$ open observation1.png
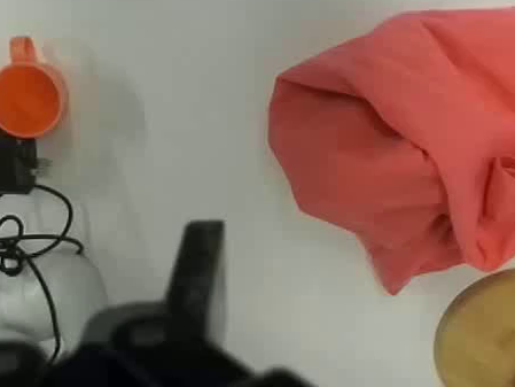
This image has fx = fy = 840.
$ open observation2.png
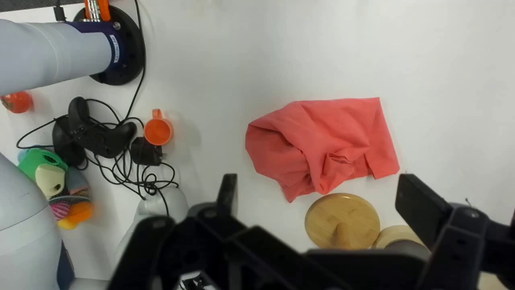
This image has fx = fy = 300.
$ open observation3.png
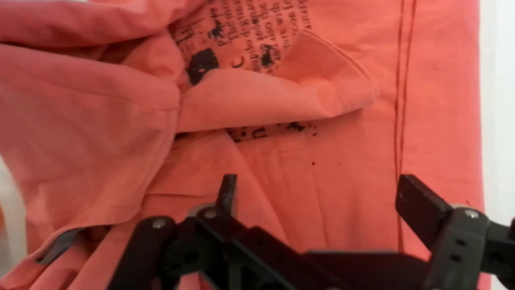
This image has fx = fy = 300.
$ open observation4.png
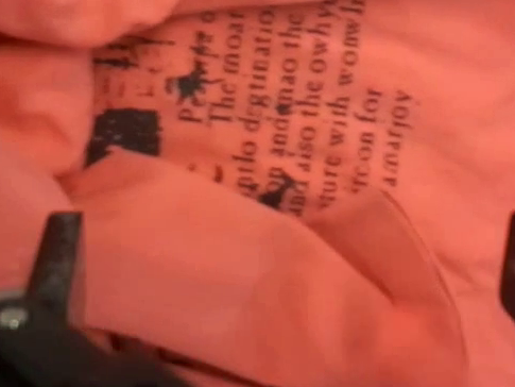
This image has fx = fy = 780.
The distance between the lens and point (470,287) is 25.7 centimeters.
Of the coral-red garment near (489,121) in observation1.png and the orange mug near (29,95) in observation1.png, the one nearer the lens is the coral-red garment.
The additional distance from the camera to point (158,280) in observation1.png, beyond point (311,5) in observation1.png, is 15.6 centimeters.
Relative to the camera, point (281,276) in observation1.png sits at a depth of 73.9 centimeters.
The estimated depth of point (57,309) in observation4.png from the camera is 12.0 centimeters.
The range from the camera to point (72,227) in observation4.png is 14.3 centimeters.
